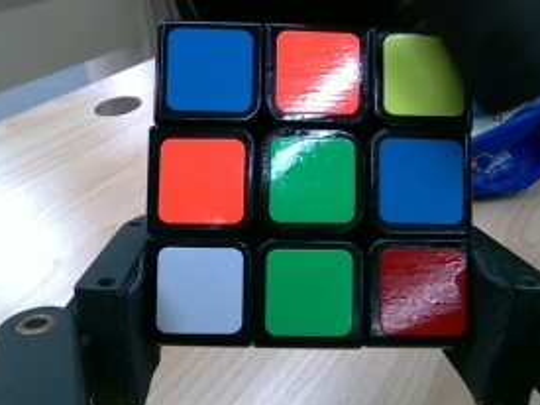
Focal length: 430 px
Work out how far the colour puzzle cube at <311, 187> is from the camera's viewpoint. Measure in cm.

7.9 cm

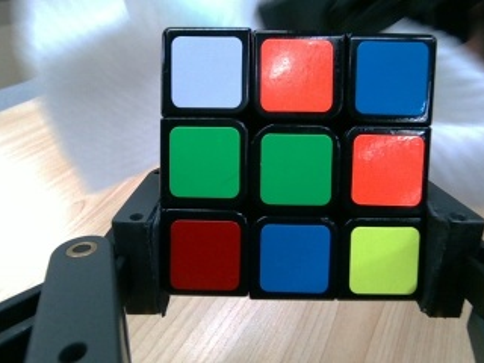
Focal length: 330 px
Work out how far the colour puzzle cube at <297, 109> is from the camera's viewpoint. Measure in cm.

7.6 cm

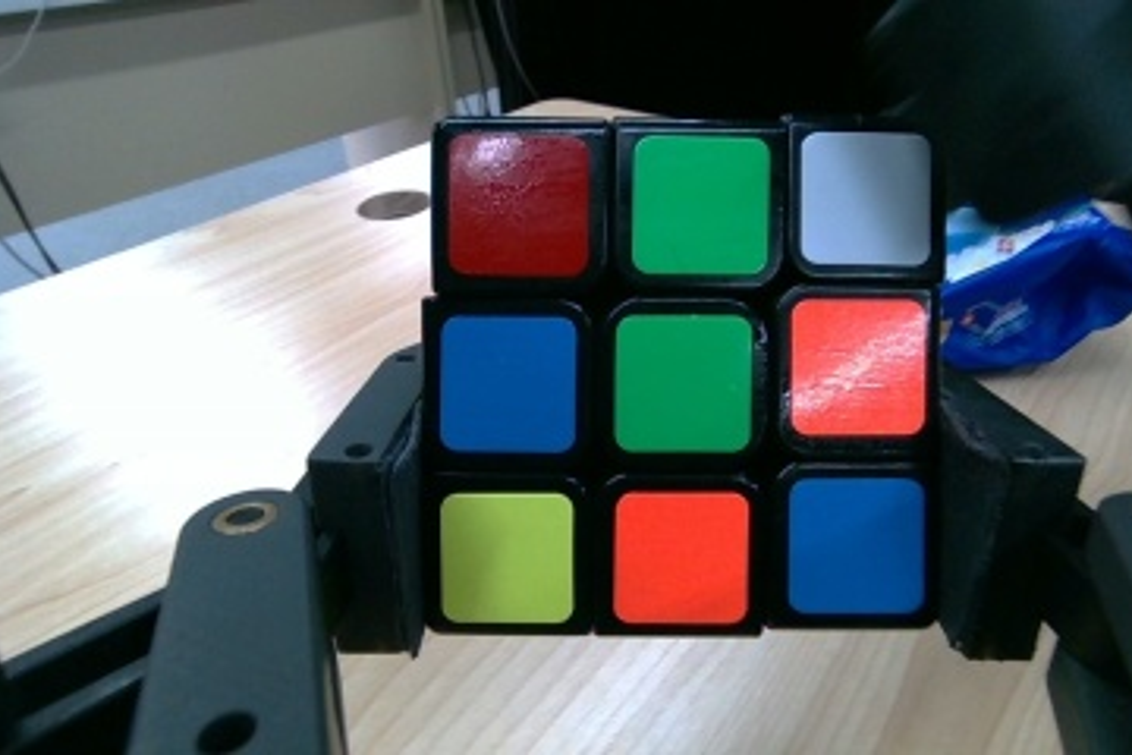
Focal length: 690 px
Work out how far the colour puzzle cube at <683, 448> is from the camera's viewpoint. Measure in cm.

8.2 cm

